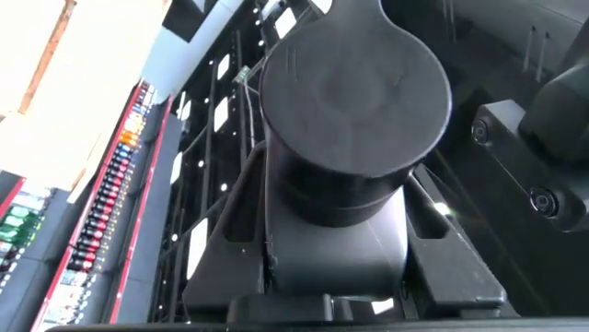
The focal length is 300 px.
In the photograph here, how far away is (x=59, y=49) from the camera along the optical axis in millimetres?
612

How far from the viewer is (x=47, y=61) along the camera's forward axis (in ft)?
2.037

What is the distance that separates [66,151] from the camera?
768mm

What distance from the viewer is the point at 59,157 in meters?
0.773

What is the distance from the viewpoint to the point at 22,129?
700 millimetres

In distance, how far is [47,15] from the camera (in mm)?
569

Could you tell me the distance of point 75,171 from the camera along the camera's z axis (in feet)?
2.686

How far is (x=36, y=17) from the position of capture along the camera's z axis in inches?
22.35
